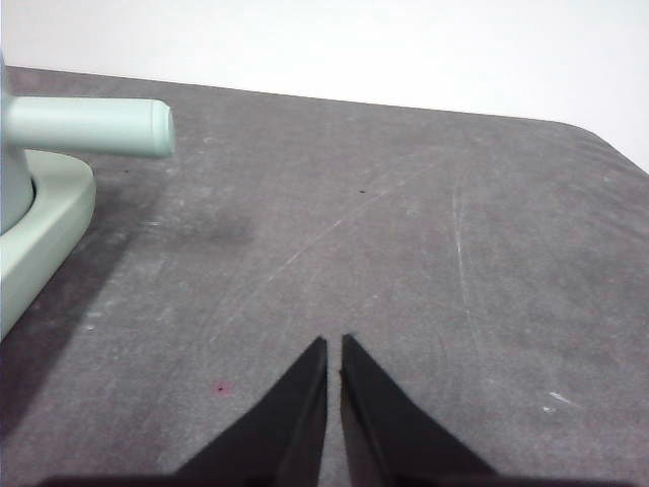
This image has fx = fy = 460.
Does the point at column 361, row 394 fall at a range of less than 4.1 cm from the camera? True or false?
=> False
Locate the table and estimate the distance from the camera (centimeters). It may not be in the frame, in which case answer N/A.
=> column 406, row 224, 41 cm
distance from camera to the point at column 177, row 466?
=> 21 cm
